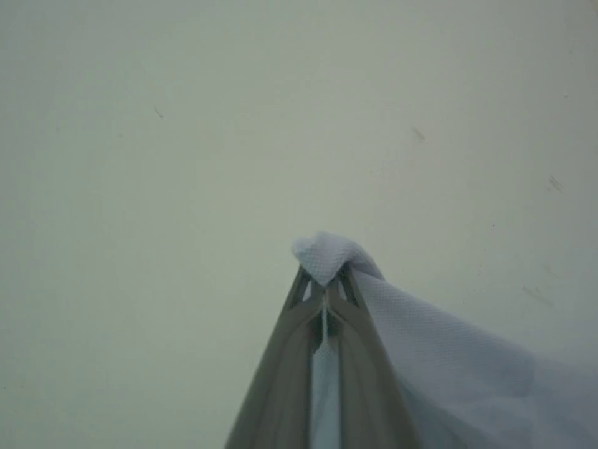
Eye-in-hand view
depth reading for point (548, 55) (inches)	9
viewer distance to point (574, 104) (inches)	9
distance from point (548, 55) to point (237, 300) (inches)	13
